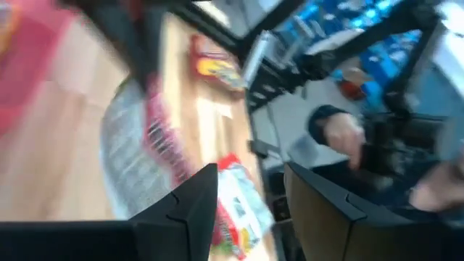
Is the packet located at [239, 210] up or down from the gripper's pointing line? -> You'd move down.
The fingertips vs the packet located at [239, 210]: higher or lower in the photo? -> In the photo, the fingertips appear higher than the packet located at [239, 210].
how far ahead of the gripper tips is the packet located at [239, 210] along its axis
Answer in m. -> About 0.180m, forward only.
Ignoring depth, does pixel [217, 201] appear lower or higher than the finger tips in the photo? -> In the photo, pixel [217, 201] appears lower than the finger tips.
